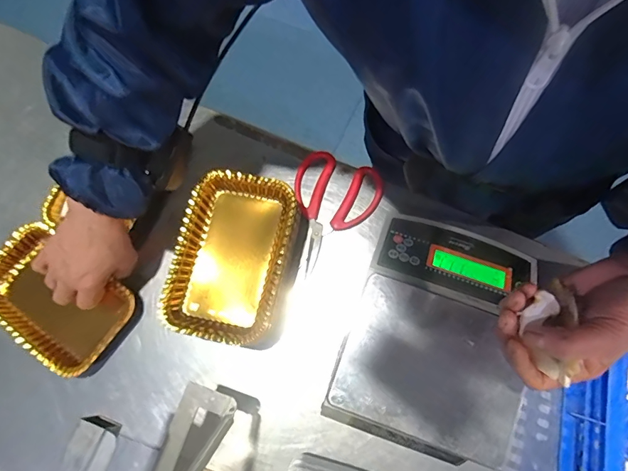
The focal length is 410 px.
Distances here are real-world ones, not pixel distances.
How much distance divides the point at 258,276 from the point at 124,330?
0.589 ft

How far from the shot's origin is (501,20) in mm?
192

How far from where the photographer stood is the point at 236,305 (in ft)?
1.609

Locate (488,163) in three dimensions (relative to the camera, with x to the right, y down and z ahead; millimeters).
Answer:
(130, -54, 296)

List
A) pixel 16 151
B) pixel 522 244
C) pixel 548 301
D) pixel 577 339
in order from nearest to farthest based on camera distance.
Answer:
pixel 577 339
pixel 548 301
pixel 522 244
pixel 16 151

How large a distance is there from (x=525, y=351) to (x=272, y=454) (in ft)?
1.081

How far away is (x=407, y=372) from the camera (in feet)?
1.333

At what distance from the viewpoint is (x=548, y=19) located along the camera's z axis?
7.12 inches

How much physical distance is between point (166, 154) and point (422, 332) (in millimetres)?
326

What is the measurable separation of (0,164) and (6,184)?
0.033m

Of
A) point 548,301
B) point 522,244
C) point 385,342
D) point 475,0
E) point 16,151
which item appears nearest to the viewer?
point 475,0

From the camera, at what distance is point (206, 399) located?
43.2 centimetres

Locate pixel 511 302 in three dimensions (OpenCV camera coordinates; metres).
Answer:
(0.145, 0.050, 0.290)

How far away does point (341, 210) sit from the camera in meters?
0.543

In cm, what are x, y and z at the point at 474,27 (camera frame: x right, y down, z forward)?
(8.1, -10.5, 20.1)

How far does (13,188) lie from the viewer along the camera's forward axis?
0.622 meters

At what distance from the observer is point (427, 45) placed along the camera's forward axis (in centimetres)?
22.0

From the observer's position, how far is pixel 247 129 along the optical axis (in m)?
0.602

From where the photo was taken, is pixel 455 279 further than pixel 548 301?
Yes

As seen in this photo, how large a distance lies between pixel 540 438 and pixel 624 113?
0.394m

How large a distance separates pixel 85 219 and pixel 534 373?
1.461 ft

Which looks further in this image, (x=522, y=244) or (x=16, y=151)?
(x=16, y=151)
